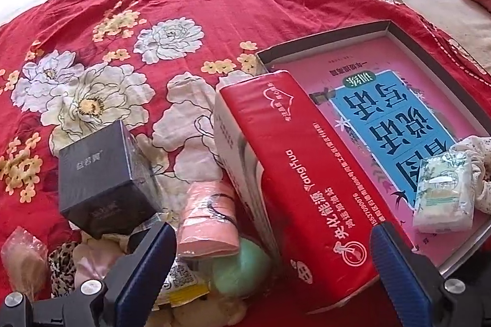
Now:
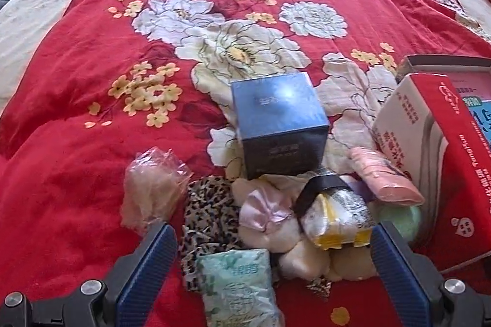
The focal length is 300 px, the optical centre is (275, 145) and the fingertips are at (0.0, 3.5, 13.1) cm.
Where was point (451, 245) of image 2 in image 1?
[299, 291]
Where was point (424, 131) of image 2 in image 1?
[240, 156]
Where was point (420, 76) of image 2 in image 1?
[241, 84]
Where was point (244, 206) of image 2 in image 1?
[76, 274]
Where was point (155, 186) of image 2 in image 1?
[19, 265]
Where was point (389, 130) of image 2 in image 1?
[223, 155]
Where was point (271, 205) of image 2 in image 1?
[99, 269]
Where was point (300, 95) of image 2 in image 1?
[110, 149]
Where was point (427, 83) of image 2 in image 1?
[248, 92]
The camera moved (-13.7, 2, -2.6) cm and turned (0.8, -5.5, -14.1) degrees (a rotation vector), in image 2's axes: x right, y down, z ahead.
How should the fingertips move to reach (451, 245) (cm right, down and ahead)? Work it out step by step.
Match in image 1: (299, 291)
Lens distortion: too large to triangulate
Estimated depth ~ 21.0 cm
Right of the camera ~ 14.8 cm
Down from the camera ~ 8.4 cm
From the fingertips = (right, down, depth) - fingertips = (14.8, 8.4, 21.0) - (0.0, 3.5, 13.1) = (14.8, 4.9, 7.9) cm
Between the fingers? no
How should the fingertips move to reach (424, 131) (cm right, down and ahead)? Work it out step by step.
Match in image 1: (240, 156)
Lens distortion: too large to triangulate
Estimated depth ~ 24.1 cm
Right of the camera ~ 13.1 cm
Down from the camera ~ -1.2 cm
From the fingertips = (right, down, depth) - fingertips = (13.1, -1.2, 24.1) - (0.0, 3.5, 13.1) = (13.1, -4.7, 11.0) cm
Between the fingers? no
